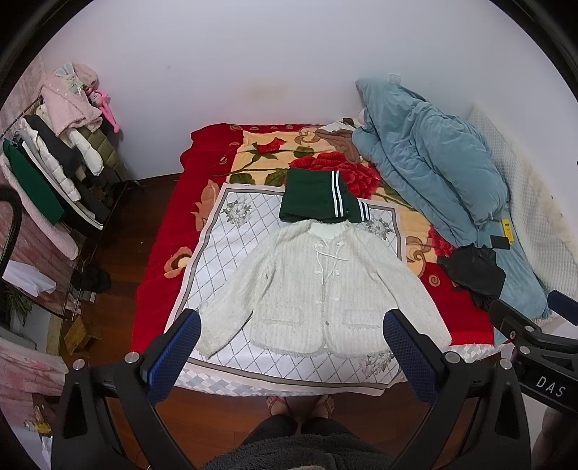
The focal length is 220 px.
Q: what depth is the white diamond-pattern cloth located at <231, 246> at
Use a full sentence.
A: The white diamond-pattern cloth located at <231, 246> appears at a camera distance of 35.4 inches.
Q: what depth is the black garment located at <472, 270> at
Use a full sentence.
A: The black garment located at <472, 270> appears at a camera distance of 30.2 inches.
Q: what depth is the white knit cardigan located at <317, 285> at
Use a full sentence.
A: The white knit cardigan located at <317, 285> appears at a camera distance of 31.3 inches.
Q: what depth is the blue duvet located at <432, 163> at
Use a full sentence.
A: The blue duvet located at <432, 163> appears at a camera distance of 34.2 inches.
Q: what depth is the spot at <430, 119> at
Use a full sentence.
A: The spot at <430, 119> appears at a camera distance of 32.7 inches.
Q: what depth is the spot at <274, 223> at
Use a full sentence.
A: The spot at <274, 223> appears at a camera distance of 37.4 inches.
